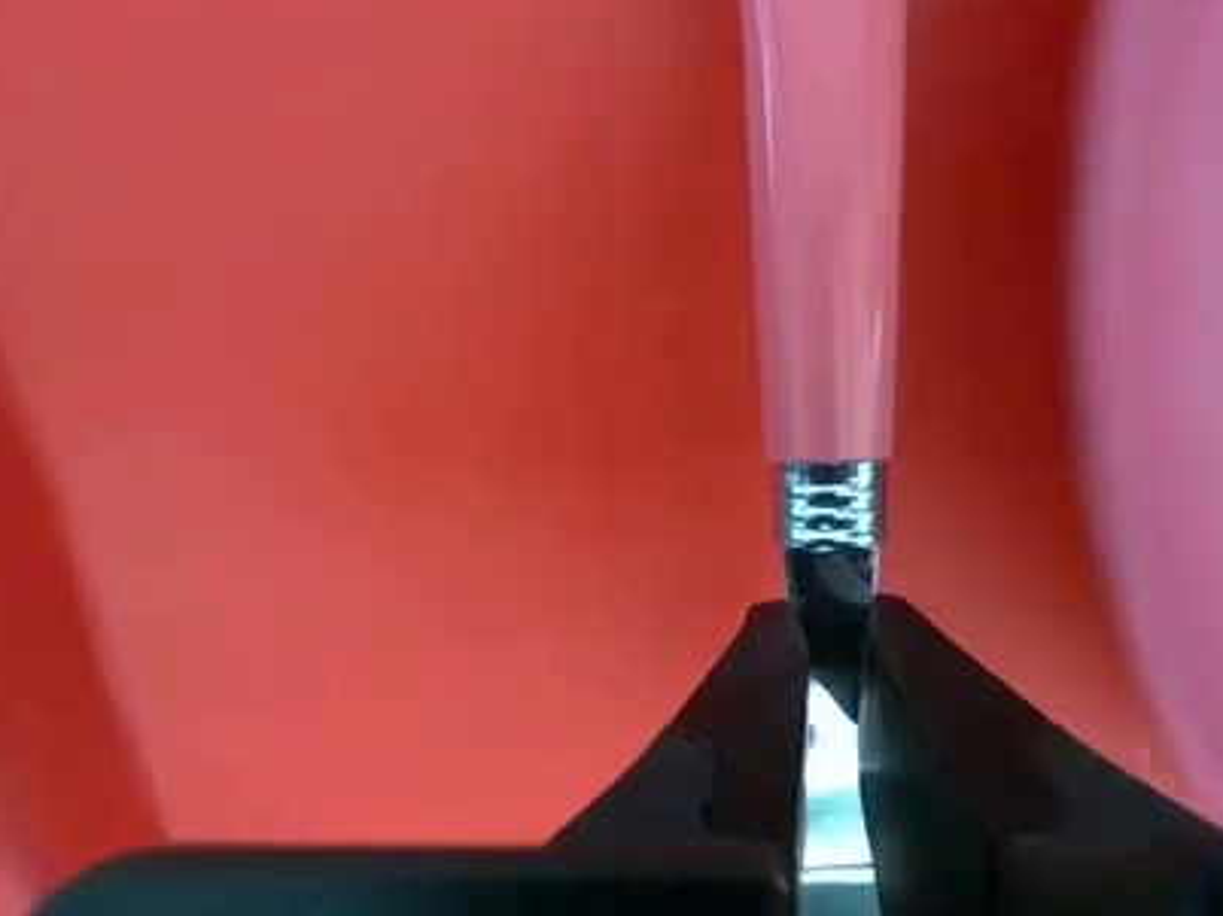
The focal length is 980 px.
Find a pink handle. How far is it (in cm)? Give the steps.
Pixel: (844, 208)
Edge pixels: (752, 191), (898, 191)
Apparent size = 898 - 752 = 146 px
True size ≈ 1.4 cm
Distance = focal length · true size / apparent size = 980 · 1.4 / 146 = 9.4 cm
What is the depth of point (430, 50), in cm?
13.0
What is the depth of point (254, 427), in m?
0.138
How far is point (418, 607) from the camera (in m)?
0.149
